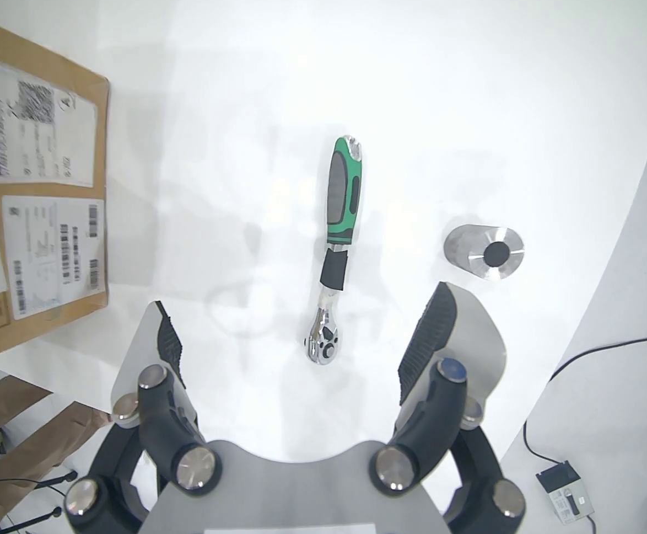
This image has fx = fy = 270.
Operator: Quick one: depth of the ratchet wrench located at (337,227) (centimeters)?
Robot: 22.8
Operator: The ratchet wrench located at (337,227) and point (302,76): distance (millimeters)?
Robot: 133
